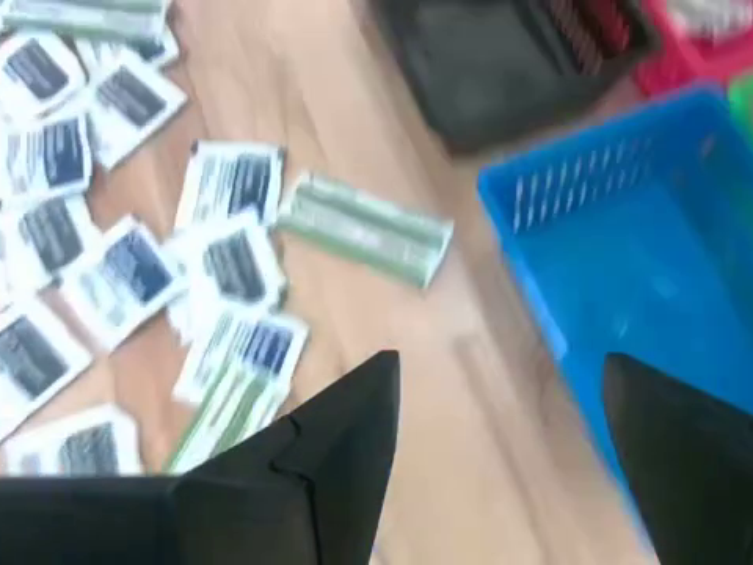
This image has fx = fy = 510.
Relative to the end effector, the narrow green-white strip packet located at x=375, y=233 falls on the left.
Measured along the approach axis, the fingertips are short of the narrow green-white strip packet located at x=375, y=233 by 15.2 cm.
